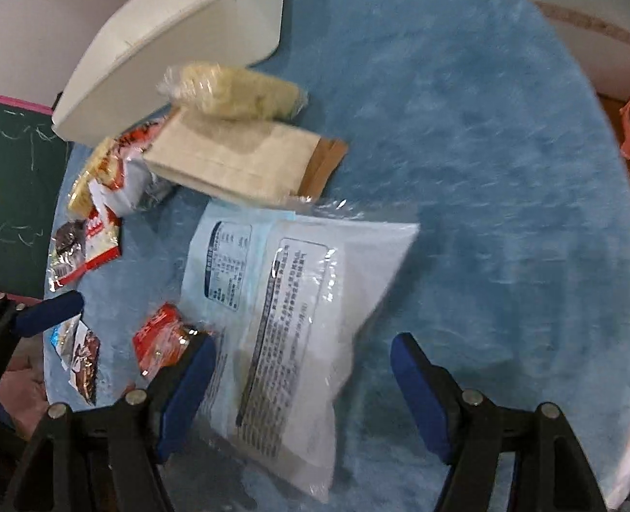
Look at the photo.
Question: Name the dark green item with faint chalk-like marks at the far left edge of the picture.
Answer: a chalkboard

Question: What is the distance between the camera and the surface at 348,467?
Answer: It's 130 millimetres away.

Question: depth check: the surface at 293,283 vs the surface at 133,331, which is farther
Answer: I'd go with the surface at 133,331.

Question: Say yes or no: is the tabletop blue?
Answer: Yes, the tabletop is blue.

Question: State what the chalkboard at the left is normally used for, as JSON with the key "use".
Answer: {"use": "writing or drawing with chalk"}

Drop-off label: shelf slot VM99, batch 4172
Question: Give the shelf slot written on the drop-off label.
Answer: VM99

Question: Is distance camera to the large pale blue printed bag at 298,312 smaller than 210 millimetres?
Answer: yep

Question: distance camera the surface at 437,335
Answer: Maybe 130 millimetres.

